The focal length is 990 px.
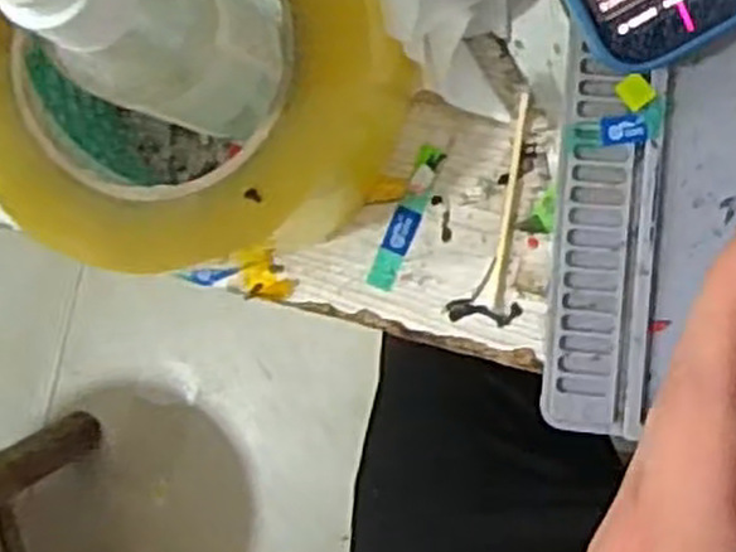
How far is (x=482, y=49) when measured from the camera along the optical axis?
0.309m

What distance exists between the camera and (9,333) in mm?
1309

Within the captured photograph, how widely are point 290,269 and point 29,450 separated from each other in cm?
86.0

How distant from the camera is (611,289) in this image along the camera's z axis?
0.957ft

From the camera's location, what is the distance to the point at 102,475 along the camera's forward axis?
1159mm

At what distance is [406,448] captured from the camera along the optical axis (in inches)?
26.36

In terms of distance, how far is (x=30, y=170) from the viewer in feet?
0.983

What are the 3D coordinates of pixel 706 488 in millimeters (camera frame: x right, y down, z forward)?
(72, 45, 200)

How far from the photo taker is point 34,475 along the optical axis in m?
1.119

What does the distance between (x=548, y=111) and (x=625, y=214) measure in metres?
0.041

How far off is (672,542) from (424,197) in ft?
0.488

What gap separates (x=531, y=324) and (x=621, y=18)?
0.097m

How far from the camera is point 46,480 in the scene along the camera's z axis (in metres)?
1.132

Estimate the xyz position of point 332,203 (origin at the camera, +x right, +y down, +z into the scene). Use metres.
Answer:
(-0.009, -0.023, 0.325)

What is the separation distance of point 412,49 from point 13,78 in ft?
0.361

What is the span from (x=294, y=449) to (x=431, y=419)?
1.637 feet

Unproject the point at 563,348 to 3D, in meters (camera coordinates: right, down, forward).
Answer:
(0.062, 0.022, 0.298)

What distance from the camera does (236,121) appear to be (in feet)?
0.967
